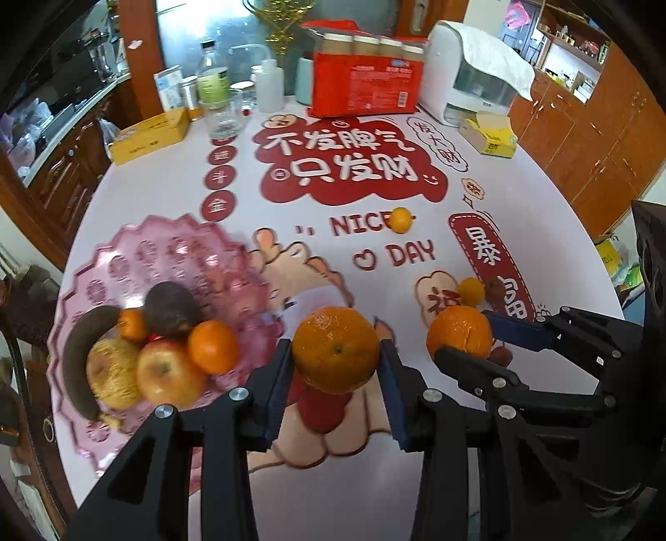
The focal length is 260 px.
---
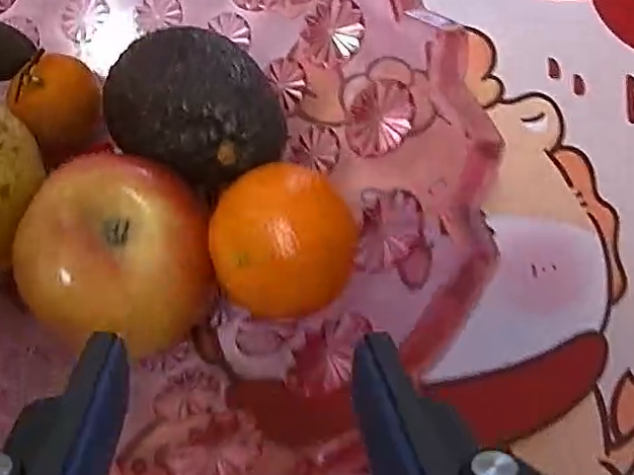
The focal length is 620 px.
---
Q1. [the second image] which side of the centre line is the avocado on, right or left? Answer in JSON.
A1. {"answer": "left"}

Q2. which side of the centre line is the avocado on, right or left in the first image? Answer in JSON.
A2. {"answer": "left"}

